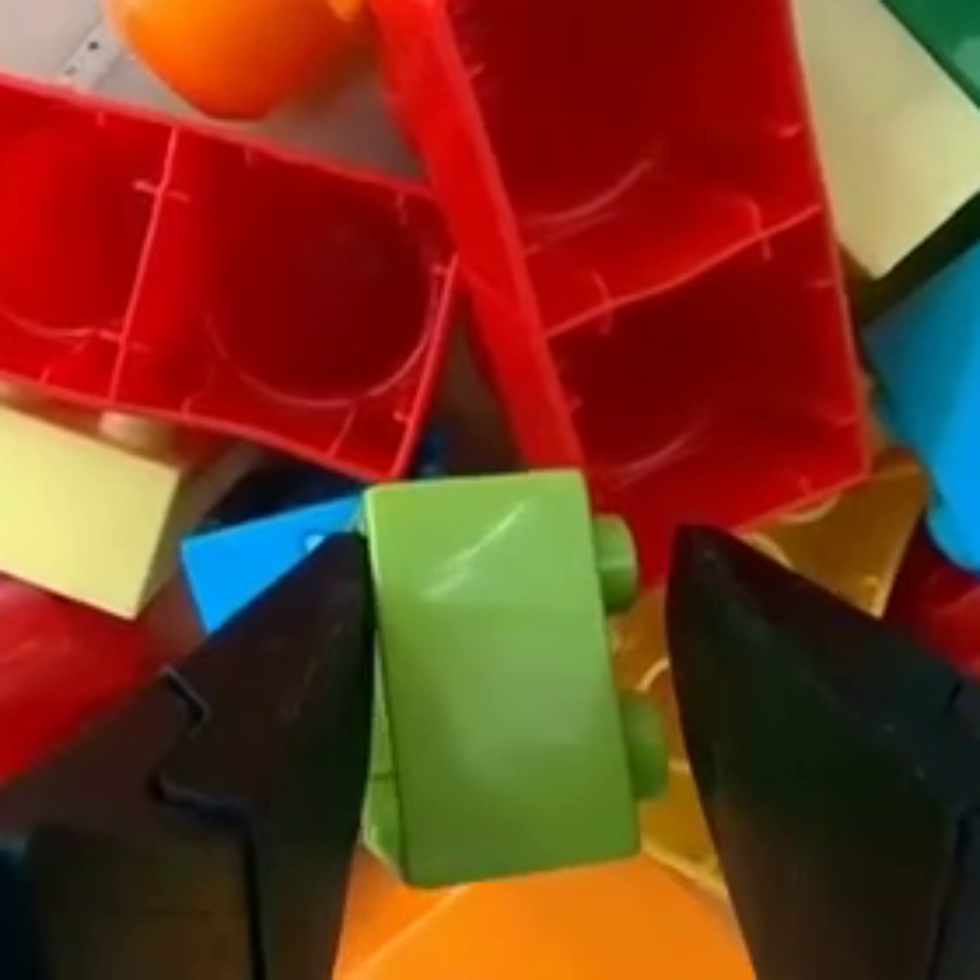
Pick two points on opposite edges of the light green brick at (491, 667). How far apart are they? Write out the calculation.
Real span ≈ 3.3 cm
Edges: (477, 480), (508, 878)
Apparent span = √((508 - 477)² + (878 - 480)²) = 399 px
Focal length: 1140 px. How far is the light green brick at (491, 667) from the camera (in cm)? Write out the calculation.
Depth = focal length · real span / apparent span = 1140 · 3.3 / 399 = 9.4 cm
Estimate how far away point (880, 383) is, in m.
0.130
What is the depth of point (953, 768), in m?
0.062
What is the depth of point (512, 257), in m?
0.097
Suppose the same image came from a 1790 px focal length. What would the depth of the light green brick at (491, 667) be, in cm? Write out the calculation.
Depth = focal length · real span / apparent span = 1790 · 3.3 / 399 = 14.8 cm
